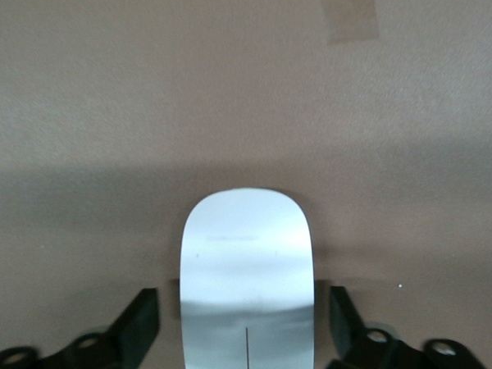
Give the two-axis move, ignoring depth, that centers the gripper on the mouse at [246, 263]. I need it in centimeters. Format: JSON Positive means left and down.
Answer:
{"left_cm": -0.2, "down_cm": -2.7}
